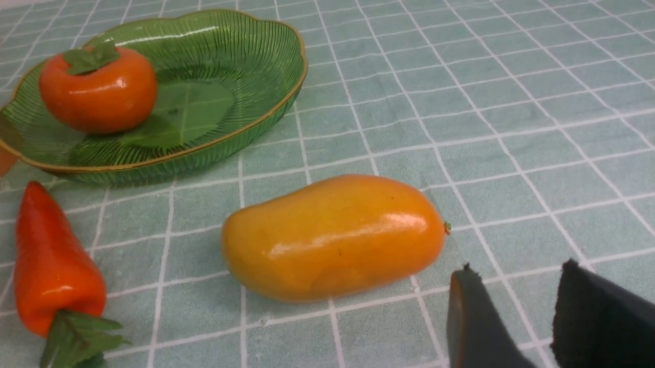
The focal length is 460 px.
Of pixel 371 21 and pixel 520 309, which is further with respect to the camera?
pixel 371 21

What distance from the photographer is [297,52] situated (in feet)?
1.324

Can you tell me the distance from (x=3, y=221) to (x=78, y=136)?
94 mm

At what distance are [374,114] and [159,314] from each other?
8.75 inches

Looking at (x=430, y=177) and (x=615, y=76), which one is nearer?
(x=430, y=177)

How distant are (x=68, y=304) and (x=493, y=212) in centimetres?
24.1

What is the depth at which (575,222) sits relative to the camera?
0.277m

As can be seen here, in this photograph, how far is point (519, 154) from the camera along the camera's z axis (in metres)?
0.327

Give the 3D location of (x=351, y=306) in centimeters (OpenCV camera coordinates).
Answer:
(0.8, 6.1, 24.9)

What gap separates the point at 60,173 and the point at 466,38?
37.9cm

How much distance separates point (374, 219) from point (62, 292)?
0.157 metres

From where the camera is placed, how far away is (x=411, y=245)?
0.757 feet

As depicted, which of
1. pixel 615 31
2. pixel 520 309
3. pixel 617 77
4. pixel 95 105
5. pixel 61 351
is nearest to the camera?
pixel 61 351

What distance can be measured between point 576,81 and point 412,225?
252mm

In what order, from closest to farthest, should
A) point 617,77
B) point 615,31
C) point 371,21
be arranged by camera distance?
point 617,77 < point 615,31 < point 371,21

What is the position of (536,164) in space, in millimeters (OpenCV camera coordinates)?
(136, -19, 318)

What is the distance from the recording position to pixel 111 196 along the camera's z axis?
0.338m

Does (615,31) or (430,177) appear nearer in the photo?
(430,177)

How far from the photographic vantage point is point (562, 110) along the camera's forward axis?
361 millimetres

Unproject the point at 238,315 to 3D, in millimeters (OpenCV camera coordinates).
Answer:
(-53, 66, 251)

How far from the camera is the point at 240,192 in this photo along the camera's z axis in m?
0.327

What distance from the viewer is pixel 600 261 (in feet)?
0.835

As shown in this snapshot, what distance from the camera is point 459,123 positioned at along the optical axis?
0.362 m
